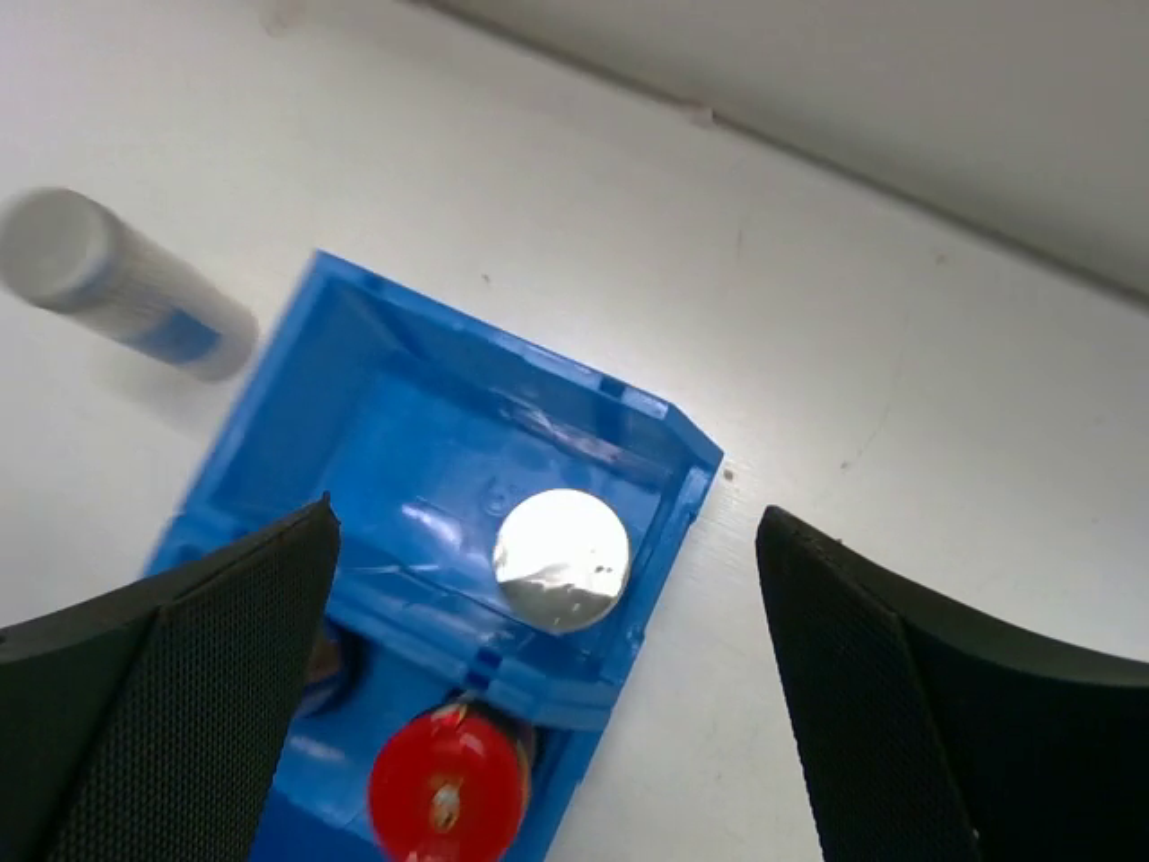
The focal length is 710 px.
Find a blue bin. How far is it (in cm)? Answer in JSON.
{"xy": [388, 403], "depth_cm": 46.5}
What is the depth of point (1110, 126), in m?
0.373
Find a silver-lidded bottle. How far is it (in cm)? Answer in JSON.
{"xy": [74, 259], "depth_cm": 33.3}
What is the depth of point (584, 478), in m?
0.450
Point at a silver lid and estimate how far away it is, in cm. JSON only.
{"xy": [561, 561], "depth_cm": 29.2}
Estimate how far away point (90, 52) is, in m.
0.529
